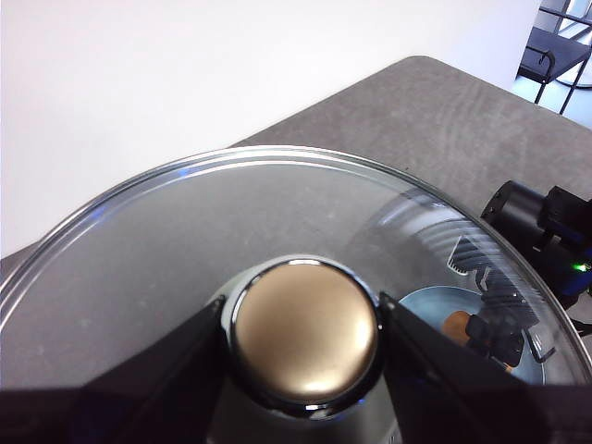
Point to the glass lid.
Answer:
(186, 232)

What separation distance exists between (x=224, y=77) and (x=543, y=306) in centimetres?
71.6

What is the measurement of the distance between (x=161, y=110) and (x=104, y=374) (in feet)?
2.358

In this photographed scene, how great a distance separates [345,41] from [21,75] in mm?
631

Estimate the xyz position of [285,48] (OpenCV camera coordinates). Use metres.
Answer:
(-0.035, -0.345, 0.835)

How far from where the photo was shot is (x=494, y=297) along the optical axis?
19.0cm

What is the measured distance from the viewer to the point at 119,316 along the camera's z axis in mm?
170

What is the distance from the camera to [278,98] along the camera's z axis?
89.8 cm

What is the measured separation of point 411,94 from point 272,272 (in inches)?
37.89

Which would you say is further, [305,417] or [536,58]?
[536,58]

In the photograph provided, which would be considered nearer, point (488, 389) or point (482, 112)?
point (488, 389)

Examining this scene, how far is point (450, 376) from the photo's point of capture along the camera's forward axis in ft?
0.274

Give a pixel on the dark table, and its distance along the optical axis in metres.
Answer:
[444, 121], 0.906 metres

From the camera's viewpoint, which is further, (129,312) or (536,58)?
(536,58)

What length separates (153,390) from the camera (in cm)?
8.1

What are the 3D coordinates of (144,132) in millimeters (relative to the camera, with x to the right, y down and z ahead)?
(-276, -157, 736)

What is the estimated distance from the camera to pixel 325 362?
0.102 m

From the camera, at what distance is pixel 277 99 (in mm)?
897

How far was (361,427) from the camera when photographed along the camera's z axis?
124 mm
